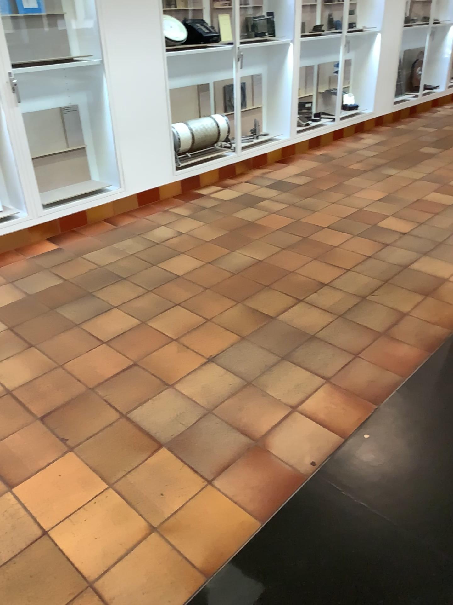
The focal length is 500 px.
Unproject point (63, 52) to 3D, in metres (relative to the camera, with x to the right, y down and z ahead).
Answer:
(-1.22, -1.84, 3.78)

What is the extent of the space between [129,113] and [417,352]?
2874 mm

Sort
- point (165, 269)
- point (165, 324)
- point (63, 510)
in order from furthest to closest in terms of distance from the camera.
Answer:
point (165, 269) → point (165, 324) → point (63, 510)

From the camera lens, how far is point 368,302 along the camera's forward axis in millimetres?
2820

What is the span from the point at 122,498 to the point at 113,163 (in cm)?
298

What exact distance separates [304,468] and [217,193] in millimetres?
3191

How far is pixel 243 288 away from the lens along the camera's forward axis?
3.01 m

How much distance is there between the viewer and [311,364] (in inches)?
93.1

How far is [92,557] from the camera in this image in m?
1.53

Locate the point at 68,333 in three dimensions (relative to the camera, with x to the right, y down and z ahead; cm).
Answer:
(-83, 20, 264)

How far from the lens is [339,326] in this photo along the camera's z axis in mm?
2627

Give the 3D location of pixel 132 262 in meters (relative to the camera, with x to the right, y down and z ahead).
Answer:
(-0.63, -0.23, 3.37)

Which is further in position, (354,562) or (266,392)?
(266,392)

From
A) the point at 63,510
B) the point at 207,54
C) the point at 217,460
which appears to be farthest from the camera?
the point at 207,54

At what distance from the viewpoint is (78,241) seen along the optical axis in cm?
371

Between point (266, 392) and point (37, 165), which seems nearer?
point (266, 392)

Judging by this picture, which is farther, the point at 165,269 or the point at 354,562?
the point at 165,269

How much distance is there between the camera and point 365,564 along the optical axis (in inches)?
58.8

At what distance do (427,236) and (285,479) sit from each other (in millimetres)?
2473

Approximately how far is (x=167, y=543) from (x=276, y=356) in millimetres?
1064

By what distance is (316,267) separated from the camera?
10.6 feet

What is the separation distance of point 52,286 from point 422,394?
220 centimetres

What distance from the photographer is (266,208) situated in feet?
13.9
